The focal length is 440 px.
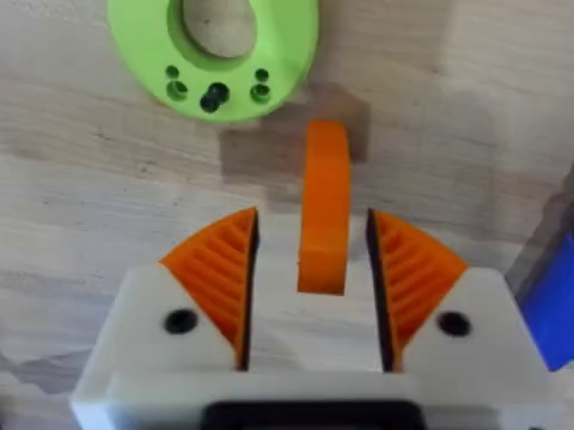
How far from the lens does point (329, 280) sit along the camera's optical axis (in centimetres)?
17.4

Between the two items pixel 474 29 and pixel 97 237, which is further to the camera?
pixel 97 237

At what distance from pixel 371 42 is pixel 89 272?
230 mm

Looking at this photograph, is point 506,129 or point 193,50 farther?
point 506,129

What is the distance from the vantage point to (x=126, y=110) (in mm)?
231

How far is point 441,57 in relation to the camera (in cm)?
20.5

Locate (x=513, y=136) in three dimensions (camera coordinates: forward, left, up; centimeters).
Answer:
(22.6, -12.1, 4.2)

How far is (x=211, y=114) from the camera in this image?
0.206 metres

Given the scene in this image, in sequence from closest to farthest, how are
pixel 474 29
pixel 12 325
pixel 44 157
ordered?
pixel 474 29 → pixel 44 157 → pixel 12 325

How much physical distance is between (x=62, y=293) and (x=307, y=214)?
0.218 m

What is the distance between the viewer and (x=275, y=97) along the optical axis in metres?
0.199

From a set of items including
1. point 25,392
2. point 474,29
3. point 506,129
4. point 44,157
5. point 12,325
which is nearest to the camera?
point 474,29

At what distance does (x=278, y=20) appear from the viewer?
180mm

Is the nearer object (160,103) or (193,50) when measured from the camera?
(193,50)

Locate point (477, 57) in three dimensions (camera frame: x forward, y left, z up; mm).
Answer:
(204, -91, 76)

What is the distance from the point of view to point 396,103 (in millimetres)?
219

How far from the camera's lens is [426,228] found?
26.3cm

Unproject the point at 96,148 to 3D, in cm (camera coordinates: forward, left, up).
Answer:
(24.4, 10.4, 3.6)

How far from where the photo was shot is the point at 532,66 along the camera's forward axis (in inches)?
8.04

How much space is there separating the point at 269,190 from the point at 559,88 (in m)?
0.160

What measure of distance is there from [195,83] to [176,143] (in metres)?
0.050

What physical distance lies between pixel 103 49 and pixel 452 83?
0.170 metres

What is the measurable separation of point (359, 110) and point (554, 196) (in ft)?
0.418
